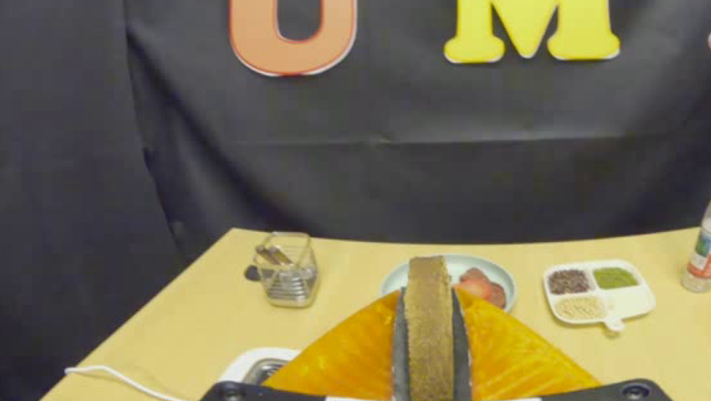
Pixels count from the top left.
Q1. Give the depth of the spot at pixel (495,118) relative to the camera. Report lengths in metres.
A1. 0.754 metres

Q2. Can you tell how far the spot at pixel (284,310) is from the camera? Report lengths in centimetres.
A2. 63.0 centimetres

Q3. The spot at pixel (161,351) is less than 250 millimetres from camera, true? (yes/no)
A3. no

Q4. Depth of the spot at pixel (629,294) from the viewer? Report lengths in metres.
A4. 0.519 metres

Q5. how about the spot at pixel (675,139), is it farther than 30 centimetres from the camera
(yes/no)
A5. yes

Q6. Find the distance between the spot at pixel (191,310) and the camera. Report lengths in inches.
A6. 24.6 inches

